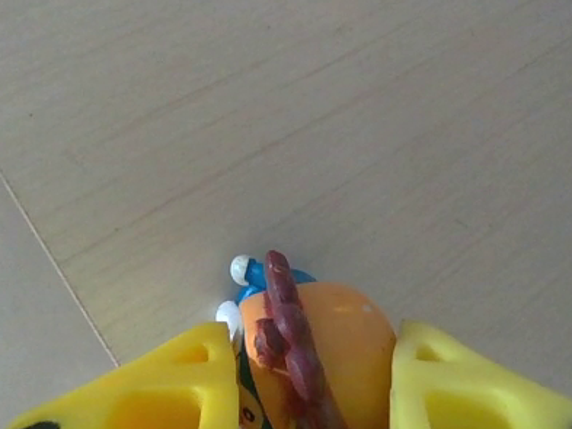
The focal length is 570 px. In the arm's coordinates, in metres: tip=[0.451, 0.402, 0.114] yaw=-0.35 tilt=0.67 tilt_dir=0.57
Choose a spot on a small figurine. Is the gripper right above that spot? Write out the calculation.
Small figurine: at (313, 342)
Going straight down, the gripper lands at: (253, 320)
Error right in the image ≈ -0.007 m (as if seen from straight overhead; perspective puts the point's pixel right of the landing spot)
Error up in the image ≈ 0.007 m (as if seen from straight overhead; perspective puts the point's pixel below the landing spot)
Image right, in the arm's axes = (cos(yaw), sin(yaw)) = (cos(-0.35), sin(-0.35)) = (0.939, -0.343)
Image up, in the arm's axes = (-sin(yaw), cos(yaw)) = (0.343, 0.939)
Move = error right · image right + error up · image up = -0.007 · (0.939, -0.343) + 0.007 · (0.343, 0.939) = (-0.004, 0.009) m
Target = tip + move = (0.451, 0.402) + (-0.004, 0.009) = (0.447, 0.411) m
Distance to move = √((-0.004)² + 0.009²) = 0.010 m
Lined up (within 0.02 m)? 0.010 < 0.02, so yes
